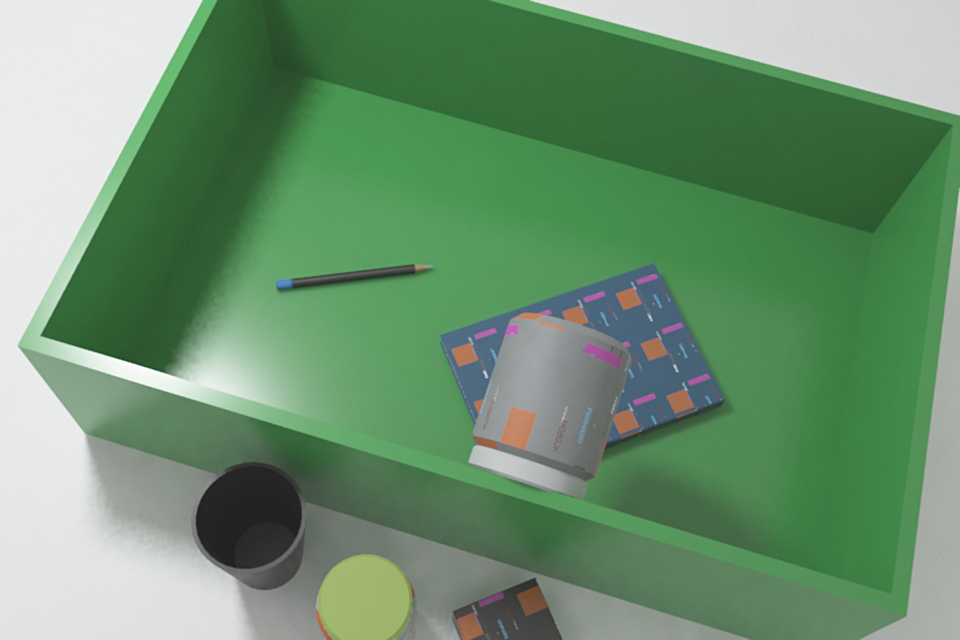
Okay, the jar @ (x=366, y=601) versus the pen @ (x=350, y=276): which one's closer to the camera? The jar.
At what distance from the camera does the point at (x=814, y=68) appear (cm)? 110 centimeters.
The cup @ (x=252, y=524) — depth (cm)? 86 centimeters.
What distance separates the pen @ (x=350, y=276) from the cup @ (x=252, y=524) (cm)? 23 centimeters.
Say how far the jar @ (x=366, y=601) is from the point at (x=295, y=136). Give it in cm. 46 centimeters.
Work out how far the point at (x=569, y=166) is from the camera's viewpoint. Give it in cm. 103 centimeters.
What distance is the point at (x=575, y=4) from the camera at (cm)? 112 centimeters.
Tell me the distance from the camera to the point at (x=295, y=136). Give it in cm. 103 centimeters.
